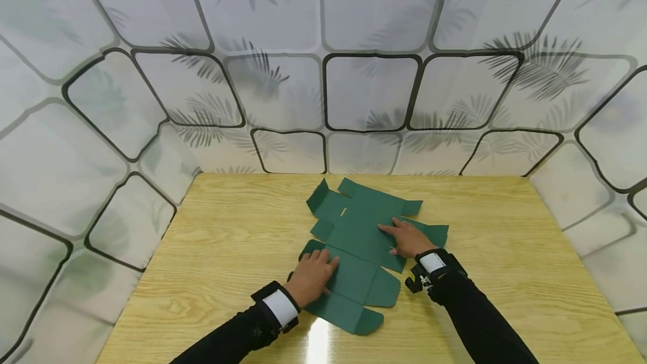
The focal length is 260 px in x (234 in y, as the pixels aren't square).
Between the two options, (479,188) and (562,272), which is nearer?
(562,272)

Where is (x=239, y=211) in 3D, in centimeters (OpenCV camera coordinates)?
(-22.6, 8.9, 70.5)

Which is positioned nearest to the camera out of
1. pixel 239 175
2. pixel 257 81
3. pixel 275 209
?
pixel 257 81

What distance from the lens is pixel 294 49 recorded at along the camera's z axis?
48.5cm

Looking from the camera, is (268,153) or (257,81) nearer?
(257,81)

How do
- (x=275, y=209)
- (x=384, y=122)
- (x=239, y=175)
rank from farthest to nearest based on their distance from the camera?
(x=239, y=175) > (x=275, y=209) > (x=384, y=122)

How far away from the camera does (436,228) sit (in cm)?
61.8

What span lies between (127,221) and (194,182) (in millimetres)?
247

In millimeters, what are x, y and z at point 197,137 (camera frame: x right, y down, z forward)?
(-327, -130, 680)

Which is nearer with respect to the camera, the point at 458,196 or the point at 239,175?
the point at 458,196

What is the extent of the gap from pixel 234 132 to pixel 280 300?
0.45 metres

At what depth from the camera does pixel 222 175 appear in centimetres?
79.7

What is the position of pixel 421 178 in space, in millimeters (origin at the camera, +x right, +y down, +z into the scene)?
(295, -12, 773)

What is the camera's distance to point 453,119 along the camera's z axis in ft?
1.98

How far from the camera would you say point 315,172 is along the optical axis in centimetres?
77.2

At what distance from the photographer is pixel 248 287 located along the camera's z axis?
576 millimetres

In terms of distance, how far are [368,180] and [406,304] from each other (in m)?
0.36

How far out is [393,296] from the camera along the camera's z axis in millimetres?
540

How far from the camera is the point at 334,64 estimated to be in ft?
1.66

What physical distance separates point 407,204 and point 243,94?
1.647 feet

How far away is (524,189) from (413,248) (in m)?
0.47

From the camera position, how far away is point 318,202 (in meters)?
0.70

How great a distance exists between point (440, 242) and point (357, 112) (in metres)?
0.38
